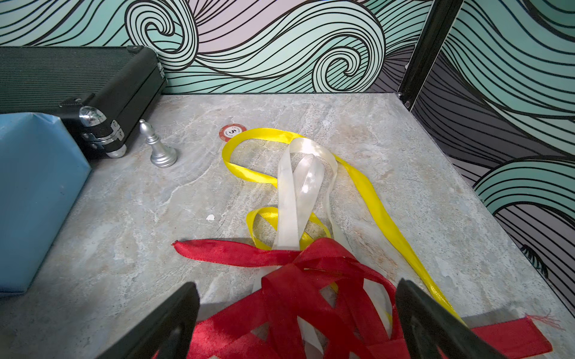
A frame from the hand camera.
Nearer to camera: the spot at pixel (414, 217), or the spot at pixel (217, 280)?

spot at pixel (217, 280)

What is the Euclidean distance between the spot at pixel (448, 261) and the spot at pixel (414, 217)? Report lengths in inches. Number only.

2.0

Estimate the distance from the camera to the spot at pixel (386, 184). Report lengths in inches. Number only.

10.5

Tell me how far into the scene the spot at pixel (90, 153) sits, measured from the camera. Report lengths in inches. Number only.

9.9

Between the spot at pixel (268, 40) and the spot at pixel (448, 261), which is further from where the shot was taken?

spot at pixel (268, 40)

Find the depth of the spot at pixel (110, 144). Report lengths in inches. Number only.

9.7

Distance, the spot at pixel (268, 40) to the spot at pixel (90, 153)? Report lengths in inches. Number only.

12.5

